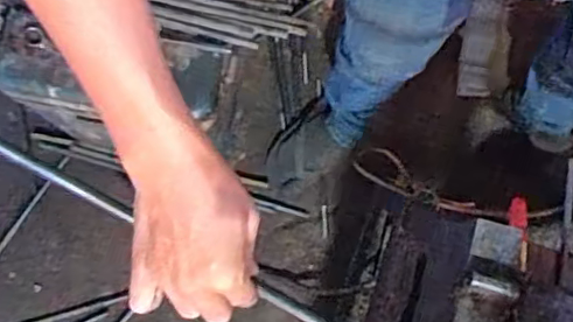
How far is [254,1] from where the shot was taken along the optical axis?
2.996 feet

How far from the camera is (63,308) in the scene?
1.215 metres

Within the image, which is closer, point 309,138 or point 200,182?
point 200,182

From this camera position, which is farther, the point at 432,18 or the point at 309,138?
the point at 309,138

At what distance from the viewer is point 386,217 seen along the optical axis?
4.039ft

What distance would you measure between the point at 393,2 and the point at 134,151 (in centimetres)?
30.1

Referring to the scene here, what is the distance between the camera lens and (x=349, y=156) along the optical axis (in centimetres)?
124.1

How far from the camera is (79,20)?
1.169 feet

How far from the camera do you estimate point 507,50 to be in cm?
129.1

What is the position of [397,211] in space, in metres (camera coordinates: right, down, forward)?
(0.208, 0.095, 1.240)

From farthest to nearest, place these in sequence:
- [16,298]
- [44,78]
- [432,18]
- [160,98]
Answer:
[16,298] > [44,78] > [432,18] > [160,98]

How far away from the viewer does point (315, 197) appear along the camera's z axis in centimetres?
124.6

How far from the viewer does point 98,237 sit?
4.095ft

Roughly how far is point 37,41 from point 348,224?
0.637 metres

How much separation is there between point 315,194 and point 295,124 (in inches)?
5.55

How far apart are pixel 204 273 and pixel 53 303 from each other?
89.0 centimetres

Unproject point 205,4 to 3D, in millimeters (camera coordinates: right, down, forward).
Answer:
(-109, -212, 894)

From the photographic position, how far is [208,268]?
419mm

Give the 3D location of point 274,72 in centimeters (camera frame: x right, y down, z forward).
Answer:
(-2.3, -17.1, 128.1)

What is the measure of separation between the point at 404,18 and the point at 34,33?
1.766 feet

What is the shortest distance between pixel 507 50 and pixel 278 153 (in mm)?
492

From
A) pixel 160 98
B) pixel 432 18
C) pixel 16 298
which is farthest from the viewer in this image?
pixel 16 298
